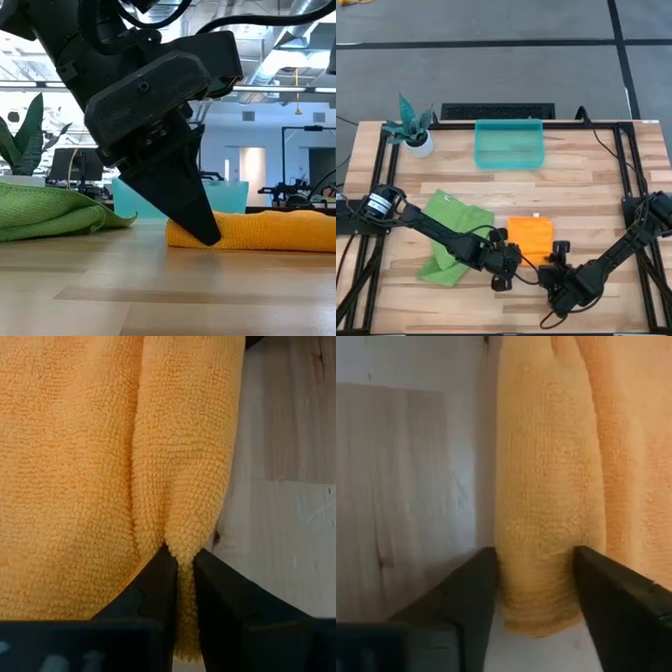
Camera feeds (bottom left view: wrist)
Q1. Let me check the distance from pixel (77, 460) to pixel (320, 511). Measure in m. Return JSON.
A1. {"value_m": 0.097}

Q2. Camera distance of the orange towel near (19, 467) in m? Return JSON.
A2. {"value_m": 0.113}

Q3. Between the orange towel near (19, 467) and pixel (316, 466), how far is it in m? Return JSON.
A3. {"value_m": 0.120}

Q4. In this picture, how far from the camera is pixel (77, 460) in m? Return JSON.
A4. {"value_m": 0.110}

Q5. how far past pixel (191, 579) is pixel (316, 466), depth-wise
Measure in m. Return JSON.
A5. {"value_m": 0.036}

